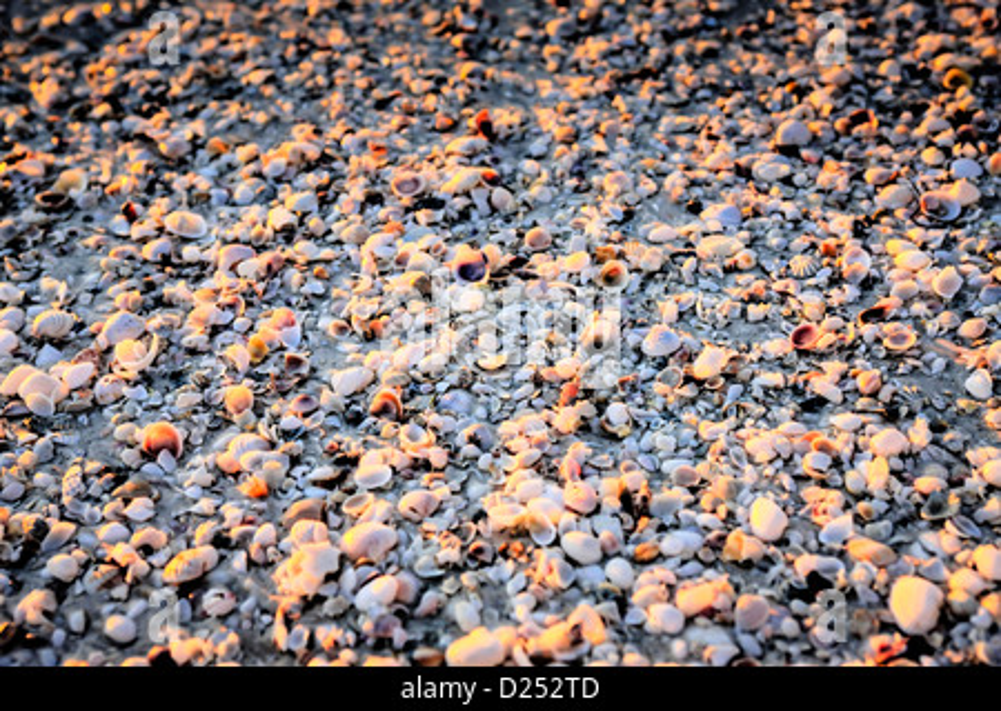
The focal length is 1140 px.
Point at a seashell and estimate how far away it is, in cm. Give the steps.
Position in the image: (477, 649)
Edge pixels: (446, 654), (506, 647)
Span in pixels = √((506 − 446)² + (654 − 647)²) = 60 px
Real span ≈ 3.0 cm
Distance from the camera = focal length × real span ÷ span in pixels = 1140 × 3.0 ÷ 60 = 57.0 cm
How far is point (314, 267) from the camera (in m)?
0.768
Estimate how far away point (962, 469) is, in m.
0.633
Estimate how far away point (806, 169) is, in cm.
82.6
